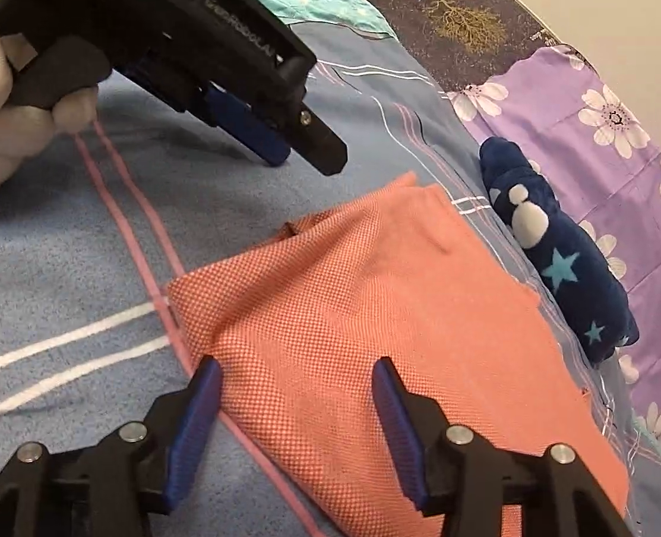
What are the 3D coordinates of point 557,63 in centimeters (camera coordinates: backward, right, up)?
(-83.0, 71.9, 62.2)

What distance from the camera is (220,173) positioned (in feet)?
0.578

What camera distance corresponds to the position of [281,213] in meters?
0.184

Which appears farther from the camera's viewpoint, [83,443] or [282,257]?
[282,257]

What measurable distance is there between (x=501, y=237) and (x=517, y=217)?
122 mm

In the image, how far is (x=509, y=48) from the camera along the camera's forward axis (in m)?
0.872

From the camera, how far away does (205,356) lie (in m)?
0.112

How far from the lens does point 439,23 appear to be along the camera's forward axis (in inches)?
36.20

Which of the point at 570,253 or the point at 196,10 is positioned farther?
the point at 570,253

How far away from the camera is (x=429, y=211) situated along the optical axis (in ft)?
0.858

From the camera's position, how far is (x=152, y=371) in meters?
0.105

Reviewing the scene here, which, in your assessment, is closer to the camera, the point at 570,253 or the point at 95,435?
the point at 95,435

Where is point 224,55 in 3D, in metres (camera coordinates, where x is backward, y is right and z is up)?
(-0.095, -0.031, 0.066)

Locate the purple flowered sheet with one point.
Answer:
(650, 178)

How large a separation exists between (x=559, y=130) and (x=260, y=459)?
3.532ft

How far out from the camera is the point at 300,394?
0.125 meters

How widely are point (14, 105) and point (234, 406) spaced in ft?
0.429

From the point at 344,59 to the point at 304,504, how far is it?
1.864 ft
